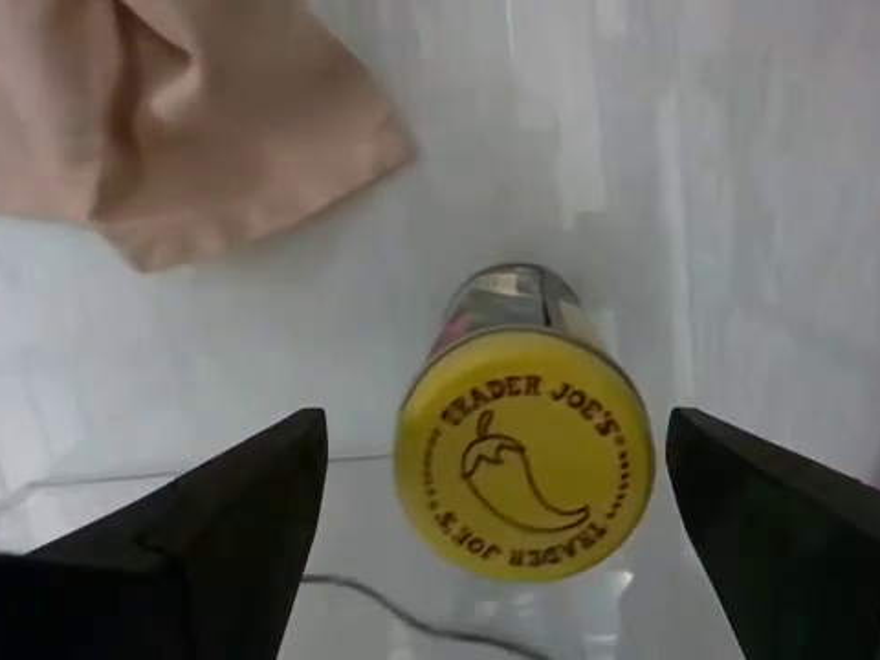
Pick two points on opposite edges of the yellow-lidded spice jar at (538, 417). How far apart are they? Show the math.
Actual size ≈ 5.0 cm
Edge pixels: (402, 503), (619, 367)
Size in pixels = √((619 - 402)² + (503 - 367)²) = 256 px
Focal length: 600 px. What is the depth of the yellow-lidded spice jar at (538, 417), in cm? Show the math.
Distance from the camera = focal length × actual size / size in pixels = 600 × 5.0 / 256 = 11.7 cm
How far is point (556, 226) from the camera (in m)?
0.207
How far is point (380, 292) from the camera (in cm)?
21.8
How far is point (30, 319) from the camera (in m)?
0.233
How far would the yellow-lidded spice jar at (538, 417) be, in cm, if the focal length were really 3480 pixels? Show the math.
Distance from the camera = focal length × actual size / size in pixels = 3480 × 5.0 / 256 = 68.0 cm
